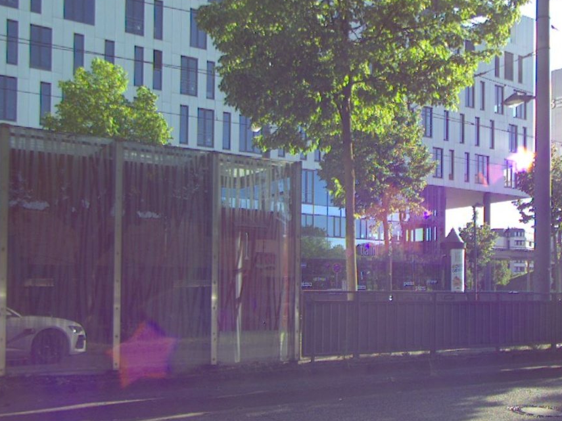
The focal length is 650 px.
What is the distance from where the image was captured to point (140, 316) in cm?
763

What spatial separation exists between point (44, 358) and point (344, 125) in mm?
5173

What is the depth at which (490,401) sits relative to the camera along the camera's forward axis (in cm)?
765

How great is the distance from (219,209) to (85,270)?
1.84 metres

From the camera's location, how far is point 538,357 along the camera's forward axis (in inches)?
418

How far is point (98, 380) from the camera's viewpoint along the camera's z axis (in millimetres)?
7070

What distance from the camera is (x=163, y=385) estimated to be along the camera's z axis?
24.3ft

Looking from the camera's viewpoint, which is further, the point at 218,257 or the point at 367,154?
the point at 367,154

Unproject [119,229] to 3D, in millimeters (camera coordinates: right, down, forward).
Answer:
(-1894, 224, 7687)

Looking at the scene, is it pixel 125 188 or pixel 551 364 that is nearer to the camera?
pixel 125 188

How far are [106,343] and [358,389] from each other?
3.15 meters

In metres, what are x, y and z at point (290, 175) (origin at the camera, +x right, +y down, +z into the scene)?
(0.13, -0.45, 8.73)

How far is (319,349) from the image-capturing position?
344 inches

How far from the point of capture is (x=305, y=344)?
28.3ft

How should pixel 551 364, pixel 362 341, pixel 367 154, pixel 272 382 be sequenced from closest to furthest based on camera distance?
1. pixel 272 382
2. pixel 362 341
3. pixel 551 364
4. pixel 367 154

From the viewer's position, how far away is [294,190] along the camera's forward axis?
8705 millimetres

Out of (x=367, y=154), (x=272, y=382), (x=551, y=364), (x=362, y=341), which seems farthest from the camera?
(x=367, y=154)

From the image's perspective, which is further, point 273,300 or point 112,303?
point 273,300

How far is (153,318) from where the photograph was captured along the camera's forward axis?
777 centimetres

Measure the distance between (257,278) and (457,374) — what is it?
3185mm

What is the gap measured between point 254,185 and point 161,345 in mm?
2280

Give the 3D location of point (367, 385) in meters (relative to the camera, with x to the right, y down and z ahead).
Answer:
(1.11, 2.17, 8.13)

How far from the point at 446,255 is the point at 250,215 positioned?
115 ft
